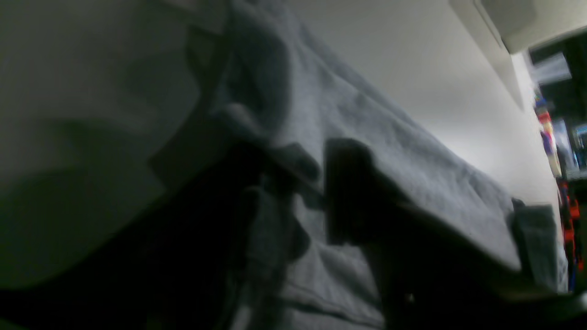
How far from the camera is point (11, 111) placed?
66mm
